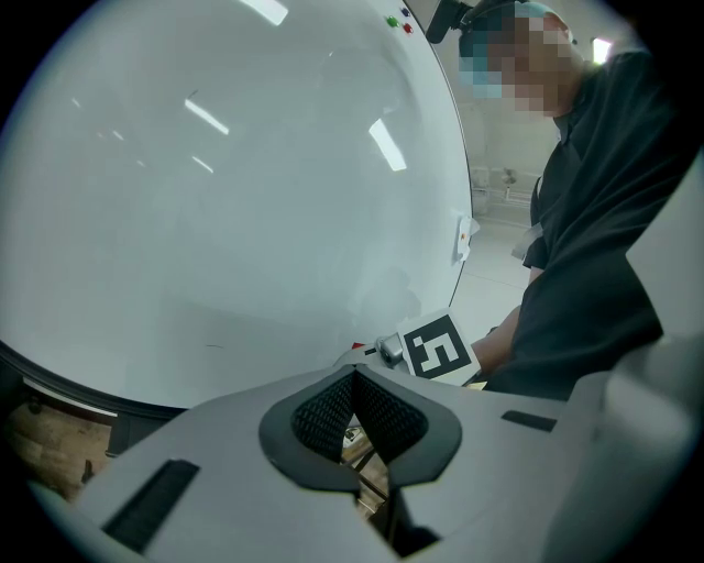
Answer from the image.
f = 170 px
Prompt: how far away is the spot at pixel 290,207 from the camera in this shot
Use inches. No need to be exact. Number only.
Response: 5

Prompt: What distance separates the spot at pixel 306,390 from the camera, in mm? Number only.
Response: 70

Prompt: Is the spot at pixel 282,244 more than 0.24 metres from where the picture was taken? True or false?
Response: False.

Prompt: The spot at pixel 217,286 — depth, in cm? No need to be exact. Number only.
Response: 10

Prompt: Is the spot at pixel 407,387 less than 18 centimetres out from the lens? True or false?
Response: True.

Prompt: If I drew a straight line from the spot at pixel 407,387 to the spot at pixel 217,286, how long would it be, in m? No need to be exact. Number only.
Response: 0.13

